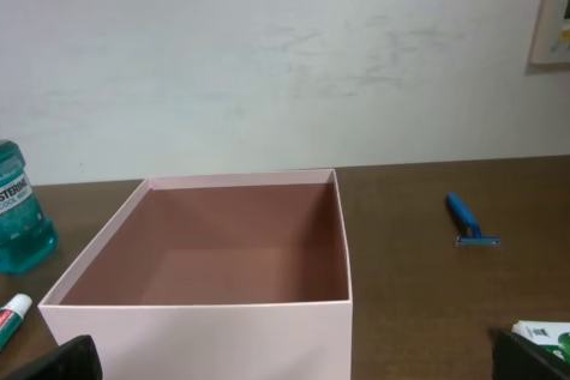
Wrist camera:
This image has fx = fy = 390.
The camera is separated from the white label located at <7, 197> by 40.1cm.
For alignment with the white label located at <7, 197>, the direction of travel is left.
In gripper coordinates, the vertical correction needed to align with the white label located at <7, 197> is 7.9cm down.
